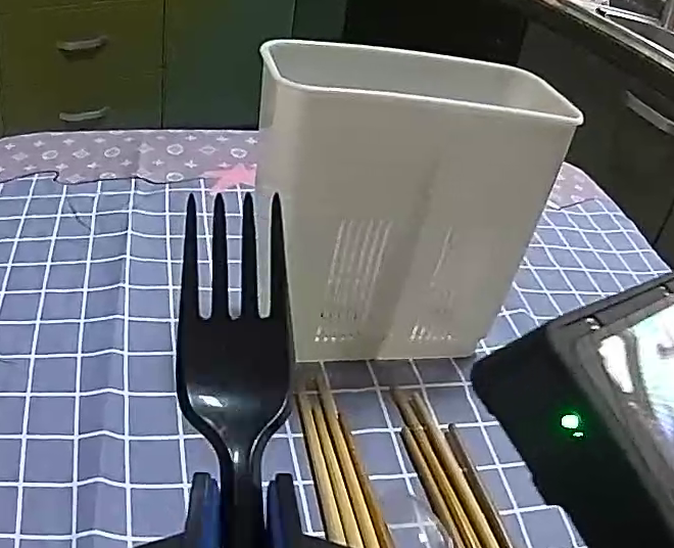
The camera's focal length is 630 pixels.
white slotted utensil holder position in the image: (408, 203)
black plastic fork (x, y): (235, 377)
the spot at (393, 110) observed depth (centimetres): 24.8
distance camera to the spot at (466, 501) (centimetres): 28.4
